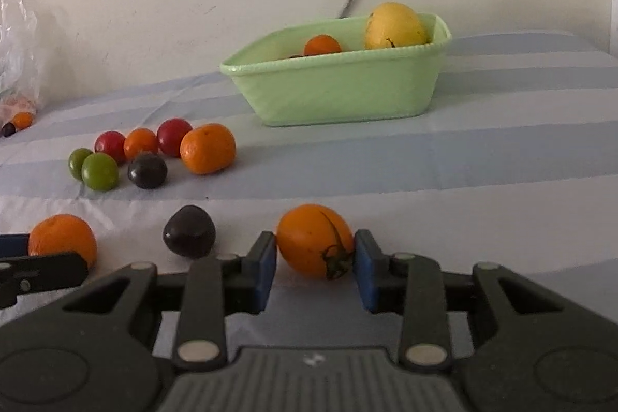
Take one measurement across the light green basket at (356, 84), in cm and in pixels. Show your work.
Real size ≈ 14.7 cm
Opposite edges: (231, 77), (442, 63)
Apparent size = √((442 − 231)² + (77 − 63)²) = 211 px
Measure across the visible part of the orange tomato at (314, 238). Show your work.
Real size ≈ 2.6 cm
Opposite edges: (309, 276), (320, 205)
Apparent size = √((320 − 309)² + (276 − 205)²) = 72 px
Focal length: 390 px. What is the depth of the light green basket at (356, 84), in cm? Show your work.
Depth = focal length × real size ÷ apparent size = 390 × 14.7 ÷ 211 = 27.2 cm
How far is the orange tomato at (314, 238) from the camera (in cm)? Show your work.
Depth = focal length × real size ÷ apparent size = 390 × 2.6 ÷ 72 = 14.1 cm
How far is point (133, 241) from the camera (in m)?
0.200
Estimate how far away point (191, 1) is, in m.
0.476
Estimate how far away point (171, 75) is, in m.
0.540
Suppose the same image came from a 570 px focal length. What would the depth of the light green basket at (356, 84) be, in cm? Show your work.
Depth = focal length × real size ÷ apparent size = 570 × 14.7 ÷ 211 = 39.7 cm
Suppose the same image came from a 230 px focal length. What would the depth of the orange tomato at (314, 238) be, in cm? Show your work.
Depth = focal length × real size ÷ apparent size = 230 × 2.6 ÷ 72 = 8.3 cm
